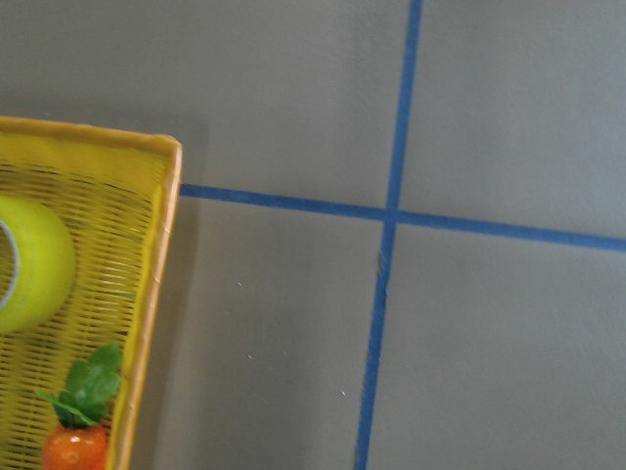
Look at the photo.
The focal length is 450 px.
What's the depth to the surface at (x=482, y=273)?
Roughly 35.4 cm
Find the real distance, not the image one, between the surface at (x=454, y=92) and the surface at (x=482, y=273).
Roughly 14.6 cm
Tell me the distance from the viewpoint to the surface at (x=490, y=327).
Roughly 35.0 cm
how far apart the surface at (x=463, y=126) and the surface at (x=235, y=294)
Roughly 22.7 cm
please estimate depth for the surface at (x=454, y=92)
Roughly 36.4 cm
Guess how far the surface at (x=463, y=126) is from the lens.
Roughly 36.2 cm
